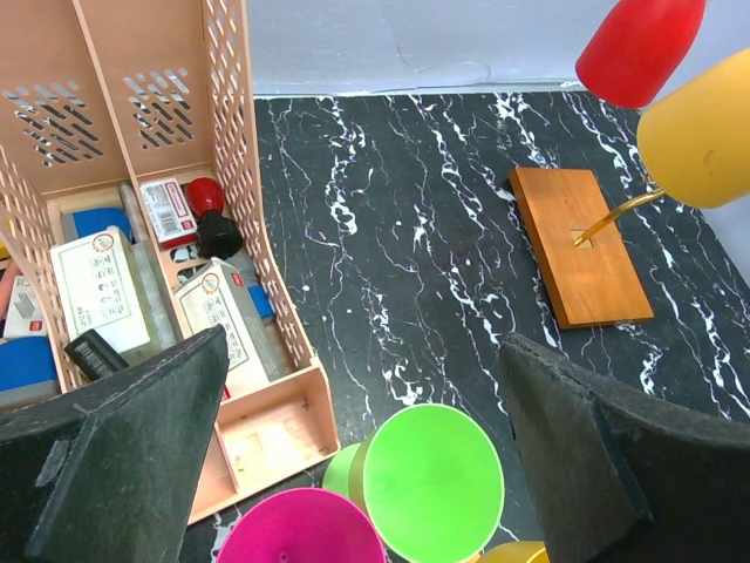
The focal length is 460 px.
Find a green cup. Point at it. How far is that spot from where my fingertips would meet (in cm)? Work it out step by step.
Where the fingertips would meet: pixel (360, 343), depth ≈ 14.9 cm
Green cup: pixel (425, 475), depth ≈ 28.2 cm
Ahead = object depth − fingertip depth = 28.2 − 14.9 = 13.3 cm
Right of the fingertips ≈ 3.8 cm
Down from the fingertips ≈ 9.9 cm
Distance = √(ahead² + right² + down²) = √(13.3² + 3.8² + 9.9²) = 17.0 cm
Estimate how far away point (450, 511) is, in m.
0.263
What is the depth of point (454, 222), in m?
0.544
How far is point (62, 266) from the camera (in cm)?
36.7
